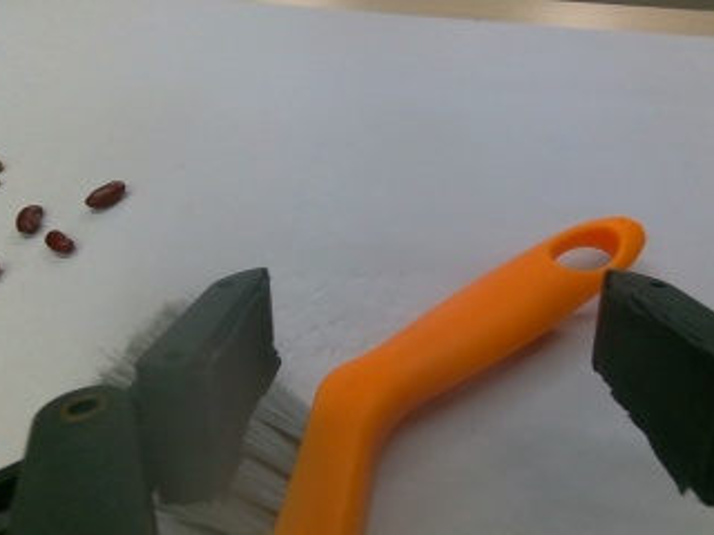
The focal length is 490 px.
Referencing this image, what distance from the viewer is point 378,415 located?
117 millimetres

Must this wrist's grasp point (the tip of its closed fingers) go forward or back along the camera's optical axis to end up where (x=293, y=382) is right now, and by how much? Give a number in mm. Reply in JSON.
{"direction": "forward", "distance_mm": 29}

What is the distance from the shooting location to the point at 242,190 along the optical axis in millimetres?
202

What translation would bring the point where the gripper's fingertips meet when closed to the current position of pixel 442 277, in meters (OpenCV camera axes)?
(0.013, -0.003, 0.051)

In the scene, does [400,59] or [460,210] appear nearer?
[460,210]

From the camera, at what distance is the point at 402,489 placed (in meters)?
0.12

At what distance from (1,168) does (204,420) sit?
219 millimetres

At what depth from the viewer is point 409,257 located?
17.0cm

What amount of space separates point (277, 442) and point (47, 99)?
0.830 feet

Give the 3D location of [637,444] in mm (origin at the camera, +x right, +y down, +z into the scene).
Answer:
(72, 46, 120)

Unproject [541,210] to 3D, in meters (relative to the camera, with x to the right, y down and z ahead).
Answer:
(0.070, -0.022, 0.180)

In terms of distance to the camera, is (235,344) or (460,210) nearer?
(235,344)

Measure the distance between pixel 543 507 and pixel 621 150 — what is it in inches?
6.12

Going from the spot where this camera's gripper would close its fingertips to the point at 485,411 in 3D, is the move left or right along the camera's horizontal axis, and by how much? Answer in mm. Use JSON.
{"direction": "right", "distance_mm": 19}

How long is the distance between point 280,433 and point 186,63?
9.76 inches

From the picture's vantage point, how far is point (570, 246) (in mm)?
156

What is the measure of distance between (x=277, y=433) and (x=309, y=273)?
7.0 cm

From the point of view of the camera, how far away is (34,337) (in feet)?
0.52

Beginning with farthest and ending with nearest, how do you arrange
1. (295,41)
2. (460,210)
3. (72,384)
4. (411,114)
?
(295,41), (411,114), (460,210), (72,384)

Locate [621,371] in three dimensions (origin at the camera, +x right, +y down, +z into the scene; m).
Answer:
(0.047, 0.019, 0.083)

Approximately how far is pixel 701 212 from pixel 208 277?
182mm

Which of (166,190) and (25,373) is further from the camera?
(166,190)

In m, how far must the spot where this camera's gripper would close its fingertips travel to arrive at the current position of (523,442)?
0.05

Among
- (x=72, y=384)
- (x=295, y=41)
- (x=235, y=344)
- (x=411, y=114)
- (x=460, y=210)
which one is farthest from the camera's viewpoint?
(x=295, y=41)

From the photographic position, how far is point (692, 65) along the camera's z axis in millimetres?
244

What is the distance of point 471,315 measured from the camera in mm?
133

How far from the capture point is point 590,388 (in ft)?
0.43
